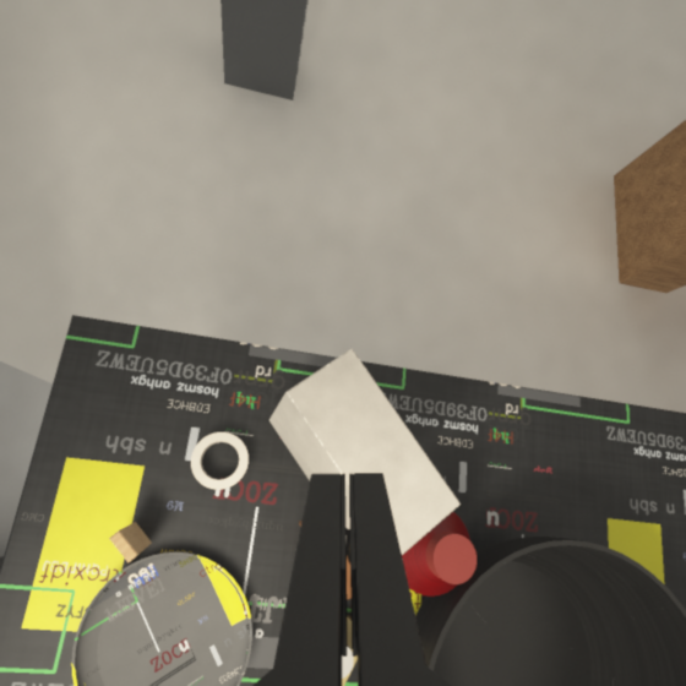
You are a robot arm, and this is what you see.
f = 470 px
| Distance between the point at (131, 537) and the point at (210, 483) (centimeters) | 6.8 cm |
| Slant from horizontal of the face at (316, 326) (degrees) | 0 deg |
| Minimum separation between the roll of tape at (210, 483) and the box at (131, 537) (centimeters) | 5.9 cm |
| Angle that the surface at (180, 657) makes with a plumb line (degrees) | 90 deg |
